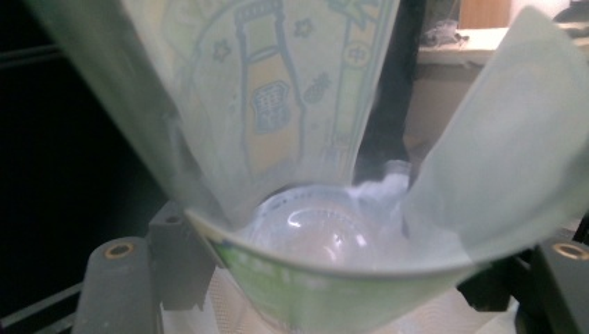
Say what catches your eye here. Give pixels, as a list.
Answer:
- bottle (292, 139)

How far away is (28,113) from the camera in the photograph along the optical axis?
87.1 cm

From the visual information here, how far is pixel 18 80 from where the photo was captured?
84.6cm

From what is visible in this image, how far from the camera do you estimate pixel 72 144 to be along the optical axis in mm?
959

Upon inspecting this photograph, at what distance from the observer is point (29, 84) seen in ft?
2.828

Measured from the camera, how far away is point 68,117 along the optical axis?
3.074 ft

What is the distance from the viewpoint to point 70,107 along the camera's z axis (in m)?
0.933

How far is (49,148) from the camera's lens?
92.0 cm

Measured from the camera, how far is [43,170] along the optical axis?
0.923m
